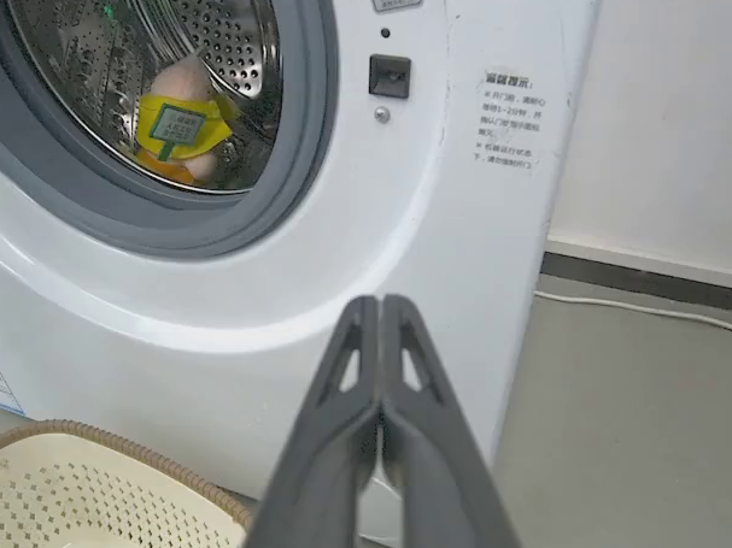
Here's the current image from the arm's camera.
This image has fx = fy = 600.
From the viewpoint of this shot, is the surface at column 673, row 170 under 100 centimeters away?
yes
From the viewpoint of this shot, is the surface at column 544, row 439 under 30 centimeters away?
no
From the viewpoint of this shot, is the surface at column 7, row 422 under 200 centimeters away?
yes
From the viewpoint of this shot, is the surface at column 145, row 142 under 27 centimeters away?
no
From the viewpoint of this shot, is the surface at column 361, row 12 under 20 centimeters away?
no
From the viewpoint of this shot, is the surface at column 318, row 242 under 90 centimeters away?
yes
